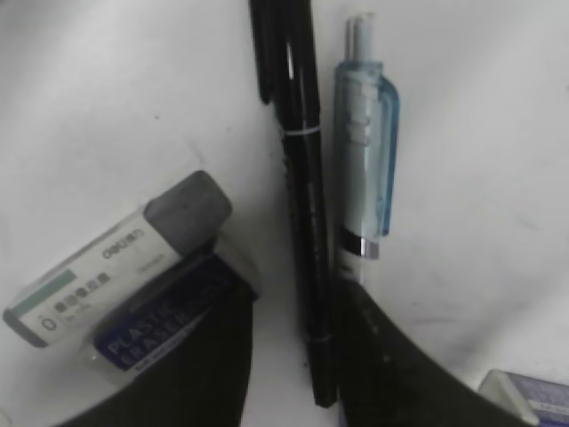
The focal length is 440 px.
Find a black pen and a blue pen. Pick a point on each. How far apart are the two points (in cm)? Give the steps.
Black pen: pixel (302, 223), depth ≈ 11.4 cm
Blue pen: pixel (364, 170), depth ≈ 11.3 cm
Gap in the image plane ≈ 2.1 cm
Depth gap = 11.4 − 11.3 = 0.1 cm
Straight-line distance = √(gap in the image plane² + depth gap²) = √(2.1² + 0.1²) = 2.1 cm
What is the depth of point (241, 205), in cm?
12.0
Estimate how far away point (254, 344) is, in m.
0.14
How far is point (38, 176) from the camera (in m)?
0.11
